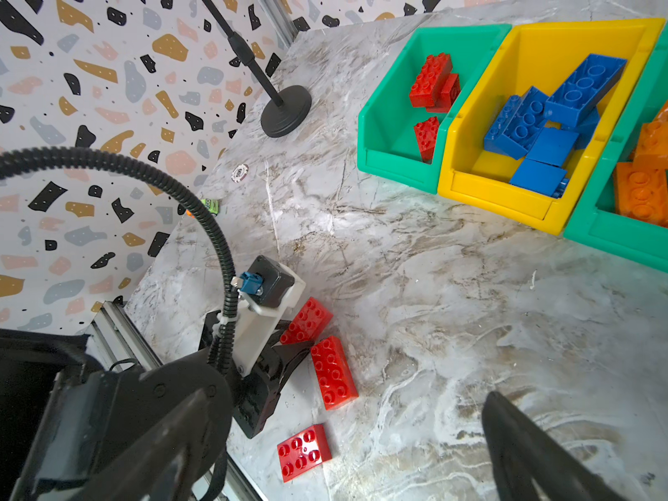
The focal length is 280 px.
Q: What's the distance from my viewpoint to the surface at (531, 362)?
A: 23.8 centimeters
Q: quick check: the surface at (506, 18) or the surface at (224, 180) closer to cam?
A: the surface at (506, 18)
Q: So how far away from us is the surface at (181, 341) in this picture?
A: 45.8 centimeters
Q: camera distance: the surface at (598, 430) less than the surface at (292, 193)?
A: yes
